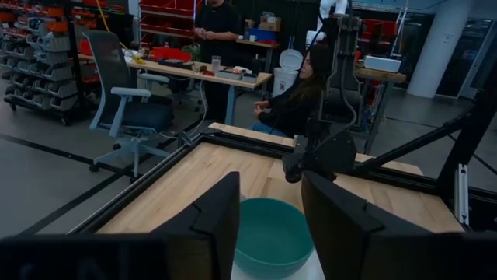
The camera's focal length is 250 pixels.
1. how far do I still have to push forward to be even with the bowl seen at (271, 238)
roughly 0.274 m
